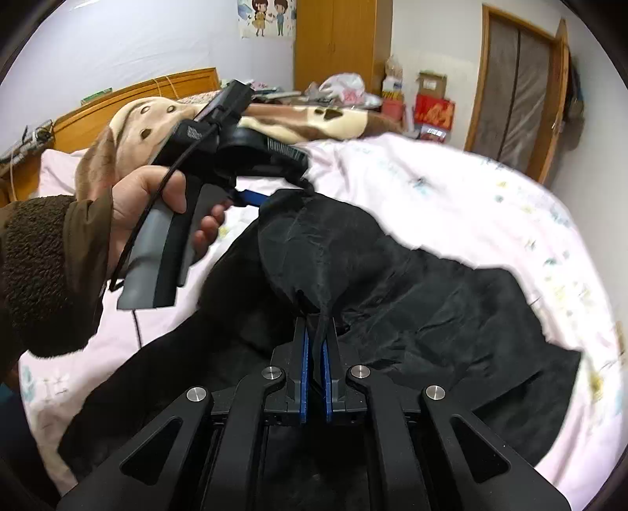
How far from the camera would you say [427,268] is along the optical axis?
284mm

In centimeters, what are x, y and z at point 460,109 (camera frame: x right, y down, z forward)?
(140.2, -147.3, 168.1)

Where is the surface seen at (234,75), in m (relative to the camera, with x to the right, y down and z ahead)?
(-0.608, -1.400, 1.343)

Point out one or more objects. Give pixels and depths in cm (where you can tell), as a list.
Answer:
- bed (451, 189): 53.6 cm
- wooden headboard (137, 94)
- wooden door (518, 79)
- black garment (412, 299)
- brown fleecy sleeve (47, 271)

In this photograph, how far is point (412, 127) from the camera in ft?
6.439

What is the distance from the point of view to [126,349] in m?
0.249

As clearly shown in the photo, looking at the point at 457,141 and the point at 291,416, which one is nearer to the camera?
the point at 291,416

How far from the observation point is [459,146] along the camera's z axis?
75.35 inches

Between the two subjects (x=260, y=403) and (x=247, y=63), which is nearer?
(x=260, y=403)

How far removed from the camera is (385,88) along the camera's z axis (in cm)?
177.9

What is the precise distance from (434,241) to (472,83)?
232.2cm

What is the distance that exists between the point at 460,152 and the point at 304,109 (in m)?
0.659

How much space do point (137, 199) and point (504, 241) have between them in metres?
0.571

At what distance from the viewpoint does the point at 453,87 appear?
5.150ft

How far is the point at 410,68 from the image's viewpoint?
1.626 meters

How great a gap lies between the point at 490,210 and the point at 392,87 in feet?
6.542

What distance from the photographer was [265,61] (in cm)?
149.8

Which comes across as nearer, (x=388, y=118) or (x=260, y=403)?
(x=260, y=403)
